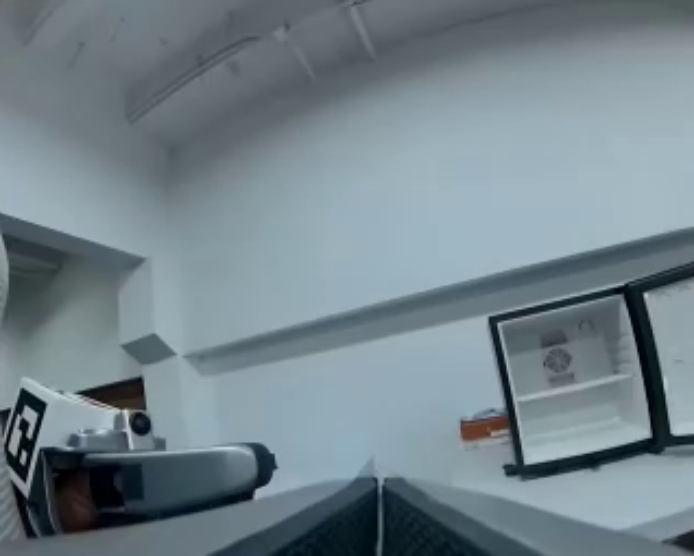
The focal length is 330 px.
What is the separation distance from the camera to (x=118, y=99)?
217.9 centimetres

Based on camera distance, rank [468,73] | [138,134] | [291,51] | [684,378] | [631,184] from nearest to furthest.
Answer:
1. [684,378]
2. [631,184]
3. [468,73]
4. [291,51]
5. [138,134]

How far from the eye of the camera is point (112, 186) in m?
2.027

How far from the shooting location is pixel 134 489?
12.8 centimetres

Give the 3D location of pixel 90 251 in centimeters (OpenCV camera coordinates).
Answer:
(-167.7, -20.7, 191.7)

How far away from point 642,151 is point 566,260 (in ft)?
2.463

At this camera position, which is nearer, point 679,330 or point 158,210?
point 679,330

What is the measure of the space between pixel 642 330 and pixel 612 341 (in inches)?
7.84

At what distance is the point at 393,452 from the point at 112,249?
2109 mm

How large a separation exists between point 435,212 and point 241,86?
1693mm

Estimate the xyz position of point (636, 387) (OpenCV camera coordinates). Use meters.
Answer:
(0.811, 0.290, 0.694)

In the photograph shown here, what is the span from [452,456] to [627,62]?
246.6 cm

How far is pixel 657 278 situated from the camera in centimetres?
63.9

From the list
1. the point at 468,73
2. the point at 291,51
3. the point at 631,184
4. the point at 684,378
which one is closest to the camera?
the point at 684,378

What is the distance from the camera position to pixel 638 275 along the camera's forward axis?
1.265 metres

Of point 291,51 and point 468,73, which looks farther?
point 291,51

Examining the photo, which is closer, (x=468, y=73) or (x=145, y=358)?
(x=468, y=73)

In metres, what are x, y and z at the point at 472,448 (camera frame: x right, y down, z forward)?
(0.525, 0.716, 1.216)

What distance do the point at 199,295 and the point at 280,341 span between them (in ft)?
2.148

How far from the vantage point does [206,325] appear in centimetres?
201.7

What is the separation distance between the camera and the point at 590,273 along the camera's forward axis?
4.468 ft

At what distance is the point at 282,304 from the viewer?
183.0cm

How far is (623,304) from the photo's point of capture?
73.2cm
